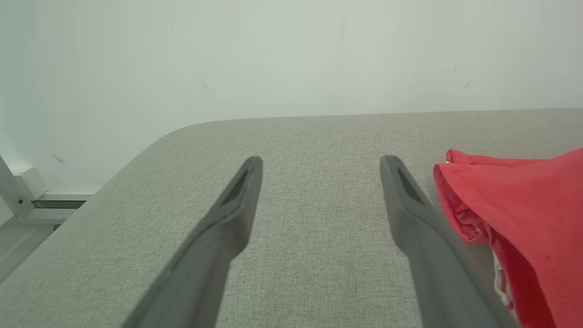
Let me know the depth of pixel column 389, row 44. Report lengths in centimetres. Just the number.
59.8
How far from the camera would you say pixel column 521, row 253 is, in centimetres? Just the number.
16.3
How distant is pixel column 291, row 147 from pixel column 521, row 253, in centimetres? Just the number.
28.8
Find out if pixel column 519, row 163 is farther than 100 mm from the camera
Yes
